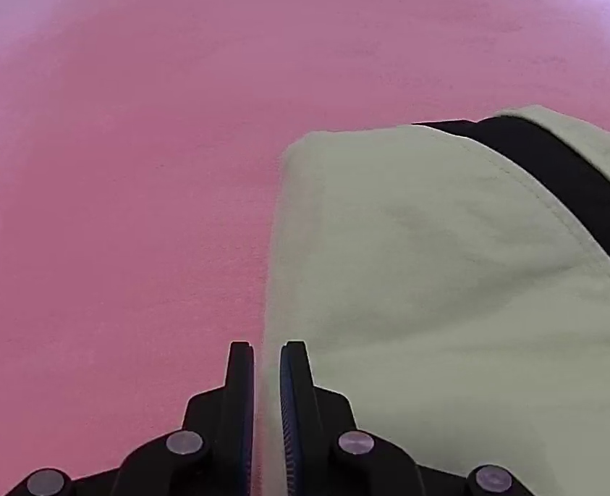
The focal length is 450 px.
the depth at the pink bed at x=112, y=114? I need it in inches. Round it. 11 in
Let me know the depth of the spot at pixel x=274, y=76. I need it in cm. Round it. 28 cm
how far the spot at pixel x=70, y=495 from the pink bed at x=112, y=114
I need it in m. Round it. 0.28 m
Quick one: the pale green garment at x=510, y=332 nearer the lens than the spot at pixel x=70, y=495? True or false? false
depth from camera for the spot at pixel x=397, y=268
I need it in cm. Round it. 15 cm
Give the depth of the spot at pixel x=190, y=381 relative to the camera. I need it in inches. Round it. 7 in
